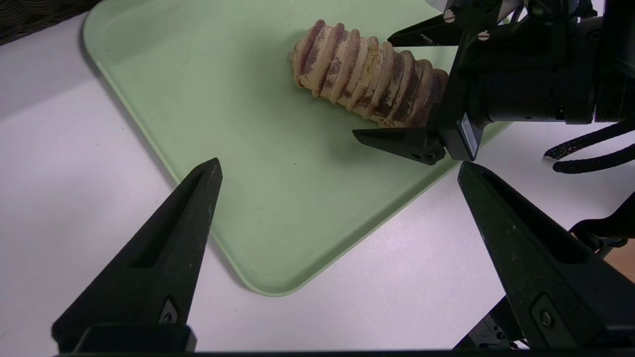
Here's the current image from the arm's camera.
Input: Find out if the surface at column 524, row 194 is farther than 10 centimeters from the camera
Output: yes
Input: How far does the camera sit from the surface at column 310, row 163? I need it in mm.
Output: 282
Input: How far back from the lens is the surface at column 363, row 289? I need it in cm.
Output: 28.3
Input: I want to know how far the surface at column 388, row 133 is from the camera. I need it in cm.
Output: 23.9
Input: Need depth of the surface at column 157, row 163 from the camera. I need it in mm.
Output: 252
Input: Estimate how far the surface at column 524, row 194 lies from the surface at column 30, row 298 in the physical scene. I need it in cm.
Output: 44.7
